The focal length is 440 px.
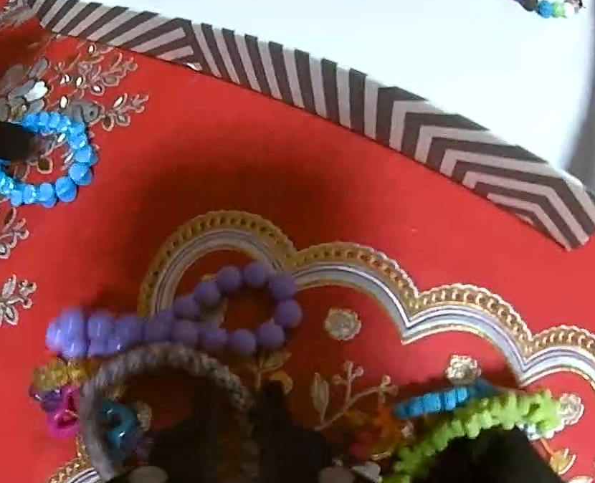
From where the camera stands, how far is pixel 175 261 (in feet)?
0.520

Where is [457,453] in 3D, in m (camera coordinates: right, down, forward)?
(0.049, 0.060, 0.112)

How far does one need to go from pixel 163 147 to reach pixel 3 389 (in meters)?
0.124

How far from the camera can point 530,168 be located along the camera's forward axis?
129mm

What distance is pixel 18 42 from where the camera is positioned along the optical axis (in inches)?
9.42

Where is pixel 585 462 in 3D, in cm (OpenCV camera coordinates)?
(10.7, 7.3, 11.7)

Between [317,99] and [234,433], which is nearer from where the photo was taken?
[234,433]

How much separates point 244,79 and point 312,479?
0.526 feet

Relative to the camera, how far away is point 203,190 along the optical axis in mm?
171

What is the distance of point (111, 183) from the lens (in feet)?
0.579

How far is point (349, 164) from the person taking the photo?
17.1cm

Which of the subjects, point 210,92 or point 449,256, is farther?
point 210,92

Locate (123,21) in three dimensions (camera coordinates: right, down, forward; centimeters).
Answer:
(-8.0, -11.0, 18.4)

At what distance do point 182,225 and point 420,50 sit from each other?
0.140 metres

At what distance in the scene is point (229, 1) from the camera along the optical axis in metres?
0.223

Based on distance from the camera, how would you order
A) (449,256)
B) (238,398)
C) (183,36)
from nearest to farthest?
(238,398)
(449,256)
(183,36)

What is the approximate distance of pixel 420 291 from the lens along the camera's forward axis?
0.148 meters

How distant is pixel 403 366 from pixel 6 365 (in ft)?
0.501

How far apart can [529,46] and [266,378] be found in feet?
0.691

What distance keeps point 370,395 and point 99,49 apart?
229 millimetres

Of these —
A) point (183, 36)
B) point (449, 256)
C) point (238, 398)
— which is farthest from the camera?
point (183, 36)

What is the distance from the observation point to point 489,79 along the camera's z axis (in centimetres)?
18.5

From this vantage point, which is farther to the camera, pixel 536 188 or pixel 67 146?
pixel 67 146
